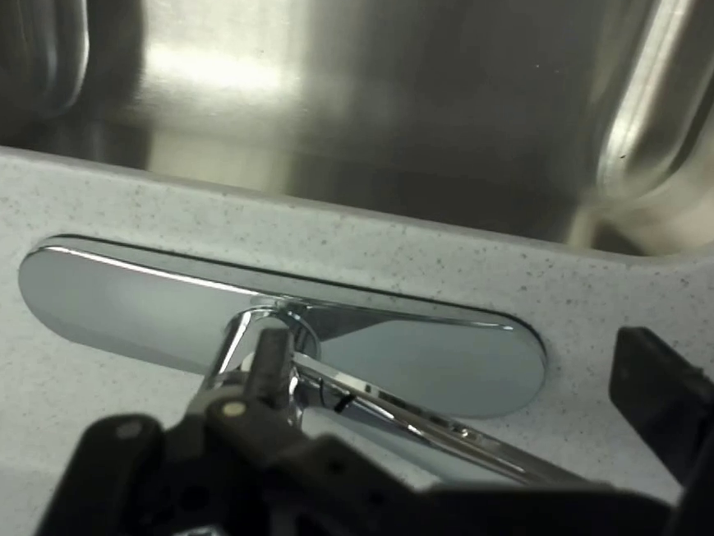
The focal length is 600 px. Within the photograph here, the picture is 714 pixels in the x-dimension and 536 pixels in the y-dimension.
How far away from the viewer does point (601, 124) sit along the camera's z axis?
36.9cm

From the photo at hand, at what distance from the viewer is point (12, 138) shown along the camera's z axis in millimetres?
308

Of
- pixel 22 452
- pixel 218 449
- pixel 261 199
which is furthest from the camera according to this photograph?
pixel 22 452

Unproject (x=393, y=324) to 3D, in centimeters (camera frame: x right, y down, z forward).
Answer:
(1.7, 2.6, 27.5)

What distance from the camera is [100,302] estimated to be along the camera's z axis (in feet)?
0.928

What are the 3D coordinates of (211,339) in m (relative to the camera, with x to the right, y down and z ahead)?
(-0.070, 0.034, 0.285)

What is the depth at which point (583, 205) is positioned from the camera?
37.5 centimetres

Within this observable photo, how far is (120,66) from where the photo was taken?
0.379 metres

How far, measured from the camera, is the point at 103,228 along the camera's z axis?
27.4cm

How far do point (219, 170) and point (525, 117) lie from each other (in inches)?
7.61

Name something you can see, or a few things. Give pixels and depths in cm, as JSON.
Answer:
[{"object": "tap nozzle", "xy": [452, 432], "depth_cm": 20.7}]

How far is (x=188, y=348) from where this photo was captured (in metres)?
0.289

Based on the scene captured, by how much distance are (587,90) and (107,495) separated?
35.8 cm

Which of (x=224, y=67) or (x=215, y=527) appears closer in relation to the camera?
(x=215, y=527)

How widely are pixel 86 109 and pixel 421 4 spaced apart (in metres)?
0.218

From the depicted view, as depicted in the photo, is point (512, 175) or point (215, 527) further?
point (512, 175)

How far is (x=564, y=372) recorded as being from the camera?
290mm

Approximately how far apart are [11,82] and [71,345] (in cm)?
15.7
